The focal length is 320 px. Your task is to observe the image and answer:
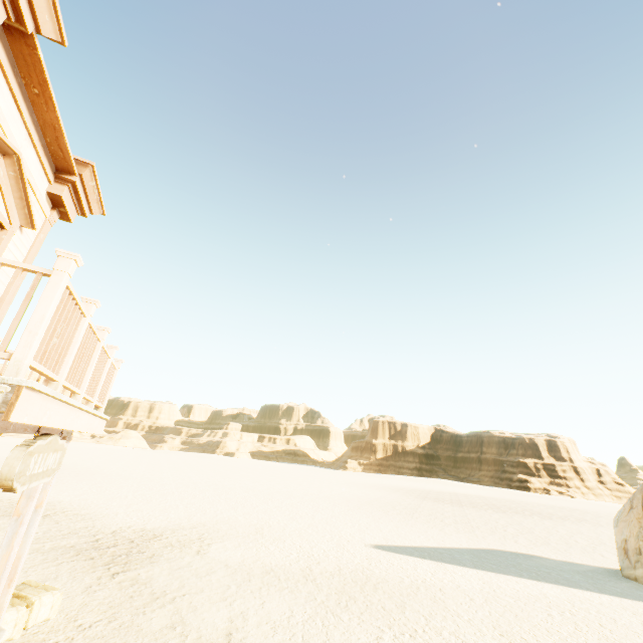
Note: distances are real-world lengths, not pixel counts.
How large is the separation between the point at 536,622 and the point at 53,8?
14.4m

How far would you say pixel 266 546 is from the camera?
11641mm

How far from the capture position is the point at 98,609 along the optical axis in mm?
6281

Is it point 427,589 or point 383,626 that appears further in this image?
point 427,589

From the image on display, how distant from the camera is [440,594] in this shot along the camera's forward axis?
28.9 feet

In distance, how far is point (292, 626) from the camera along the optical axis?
251 inches

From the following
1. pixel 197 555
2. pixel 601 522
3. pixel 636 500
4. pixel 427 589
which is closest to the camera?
pixel 427 589

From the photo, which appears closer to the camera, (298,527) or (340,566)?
(340,566)

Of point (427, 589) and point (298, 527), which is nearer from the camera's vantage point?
point (427, 589)

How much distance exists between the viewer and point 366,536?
48.6 feet

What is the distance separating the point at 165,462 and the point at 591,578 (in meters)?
54.0

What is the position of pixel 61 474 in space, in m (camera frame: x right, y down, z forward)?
(-20.06, 11.83, 24.83)

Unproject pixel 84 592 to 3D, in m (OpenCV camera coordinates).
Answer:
(-5.07, 5.81, 6.89)

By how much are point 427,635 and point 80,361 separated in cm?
825

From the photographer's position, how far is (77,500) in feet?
52.5

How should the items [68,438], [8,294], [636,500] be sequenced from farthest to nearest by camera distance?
1. [636,500]
2. [68,438]
3. [8,294]

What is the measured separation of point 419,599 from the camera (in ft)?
27.3

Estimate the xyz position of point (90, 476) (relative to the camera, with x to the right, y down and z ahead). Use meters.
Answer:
(-18.22, 12.27, 25.41)

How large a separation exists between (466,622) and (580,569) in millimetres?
9522

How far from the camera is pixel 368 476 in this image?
7306cm

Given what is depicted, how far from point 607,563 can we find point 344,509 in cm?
1365

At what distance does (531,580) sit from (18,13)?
58.2 ft

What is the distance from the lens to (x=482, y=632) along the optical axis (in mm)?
6934
